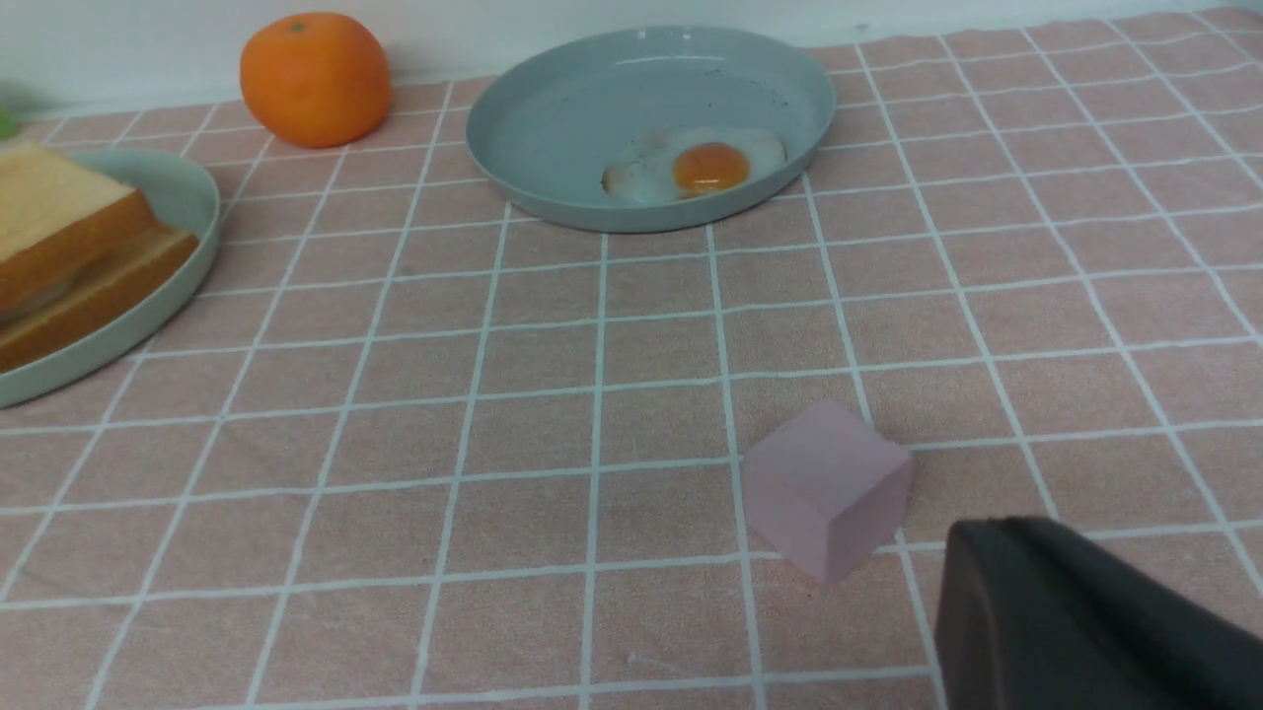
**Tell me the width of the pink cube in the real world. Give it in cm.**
The pink cube: about 5.0 centimeters.

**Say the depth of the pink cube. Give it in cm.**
25.4 centimeters or so.

